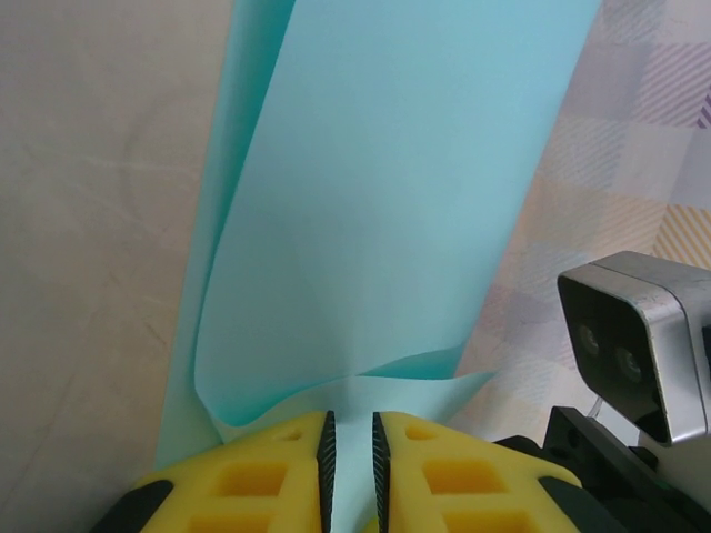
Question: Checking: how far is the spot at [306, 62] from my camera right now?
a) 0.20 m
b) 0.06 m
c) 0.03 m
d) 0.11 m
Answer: b

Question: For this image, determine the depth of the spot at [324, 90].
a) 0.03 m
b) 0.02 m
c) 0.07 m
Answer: c

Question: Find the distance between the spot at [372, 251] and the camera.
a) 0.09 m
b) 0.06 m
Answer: a

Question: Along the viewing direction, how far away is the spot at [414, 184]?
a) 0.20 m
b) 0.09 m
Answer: b

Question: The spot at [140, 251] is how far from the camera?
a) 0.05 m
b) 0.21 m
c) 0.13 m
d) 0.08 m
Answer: a

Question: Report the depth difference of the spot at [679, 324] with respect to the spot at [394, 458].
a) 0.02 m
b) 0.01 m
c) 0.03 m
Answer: c

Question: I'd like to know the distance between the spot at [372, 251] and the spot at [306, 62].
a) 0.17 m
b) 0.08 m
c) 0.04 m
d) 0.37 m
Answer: c

